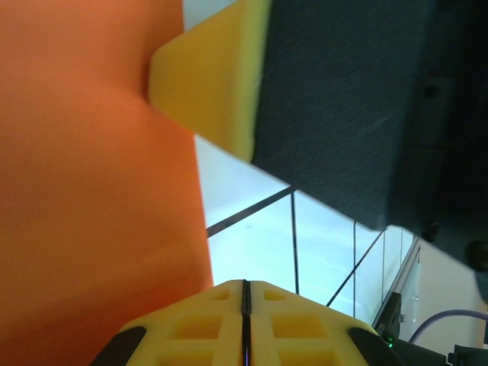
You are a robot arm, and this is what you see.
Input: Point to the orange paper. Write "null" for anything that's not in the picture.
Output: (91, 198)
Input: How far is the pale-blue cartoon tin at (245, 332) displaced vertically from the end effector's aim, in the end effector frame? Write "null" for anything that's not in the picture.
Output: null
